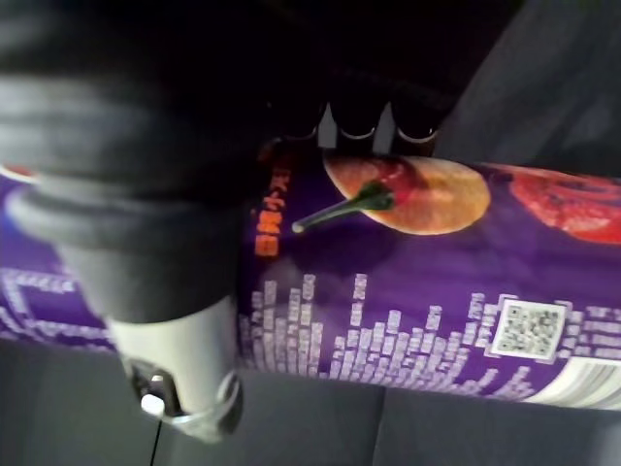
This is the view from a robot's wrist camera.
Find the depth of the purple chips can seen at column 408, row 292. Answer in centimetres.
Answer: 7.0
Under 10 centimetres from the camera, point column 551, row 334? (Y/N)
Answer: Y
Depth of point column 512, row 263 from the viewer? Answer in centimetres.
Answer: 7.1
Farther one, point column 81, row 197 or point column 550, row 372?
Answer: point column 550, row 372
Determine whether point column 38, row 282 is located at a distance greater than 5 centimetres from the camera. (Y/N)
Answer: Y
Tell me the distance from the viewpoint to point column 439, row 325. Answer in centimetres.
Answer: 7.1
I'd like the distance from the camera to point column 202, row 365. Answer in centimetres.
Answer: 6.6
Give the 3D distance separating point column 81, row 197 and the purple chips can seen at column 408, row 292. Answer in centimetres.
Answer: 6.8
